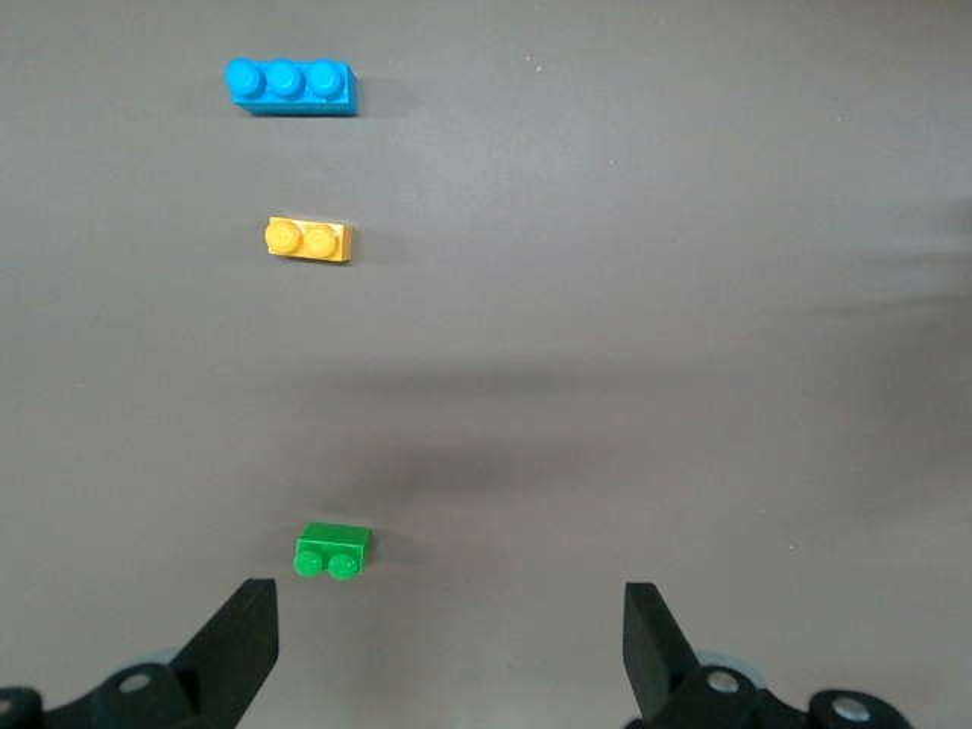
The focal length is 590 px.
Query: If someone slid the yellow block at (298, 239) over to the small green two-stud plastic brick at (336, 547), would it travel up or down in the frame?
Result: Down.
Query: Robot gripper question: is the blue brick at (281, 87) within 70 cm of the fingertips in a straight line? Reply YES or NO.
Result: YES.
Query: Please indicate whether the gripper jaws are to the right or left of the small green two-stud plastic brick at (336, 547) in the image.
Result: Right.
